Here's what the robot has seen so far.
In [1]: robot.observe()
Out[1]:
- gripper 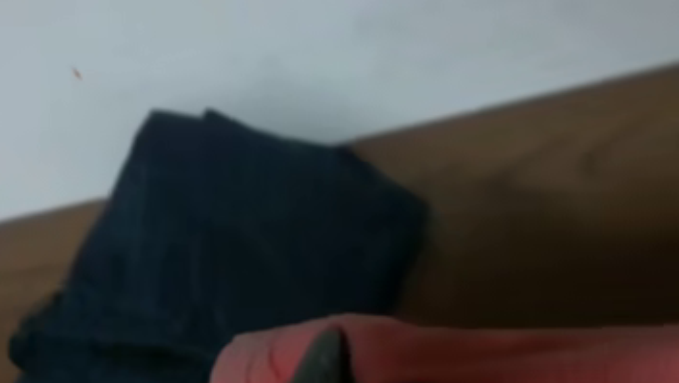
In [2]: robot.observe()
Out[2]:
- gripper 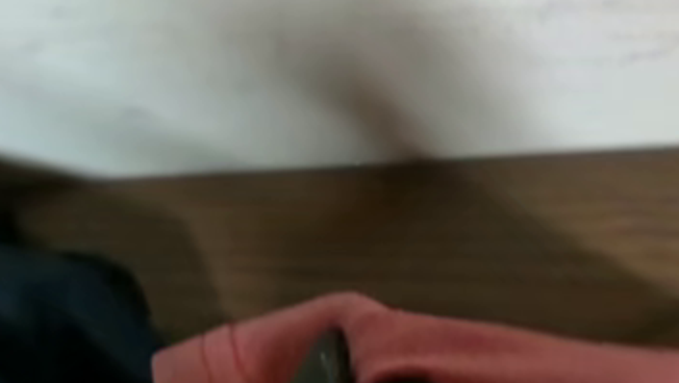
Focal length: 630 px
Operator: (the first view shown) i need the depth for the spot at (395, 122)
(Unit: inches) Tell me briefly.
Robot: Its depth is about 26.8in.
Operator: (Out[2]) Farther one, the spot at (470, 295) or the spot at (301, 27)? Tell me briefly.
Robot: Farther: the spot at (470, 295)
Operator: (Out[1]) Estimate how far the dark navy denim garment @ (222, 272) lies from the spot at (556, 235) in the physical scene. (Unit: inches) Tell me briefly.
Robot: It comes to 11.9in.
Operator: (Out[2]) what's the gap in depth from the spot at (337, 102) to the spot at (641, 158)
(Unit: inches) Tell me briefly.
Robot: Estimated 1.7in.
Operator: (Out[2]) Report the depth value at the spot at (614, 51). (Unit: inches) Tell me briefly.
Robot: The depth is 8.2in.
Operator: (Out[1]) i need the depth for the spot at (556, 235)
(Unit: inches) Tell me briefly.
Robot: The camera is 22.7in from the spot at (556, 235).
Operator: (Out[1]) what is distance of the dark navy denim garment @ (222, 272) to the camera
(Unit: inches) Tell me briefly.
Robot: About 20.2in from the camera.
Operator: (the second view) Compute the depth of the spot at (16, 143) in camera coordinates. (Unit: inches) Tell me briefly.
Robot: That's 9.2in.
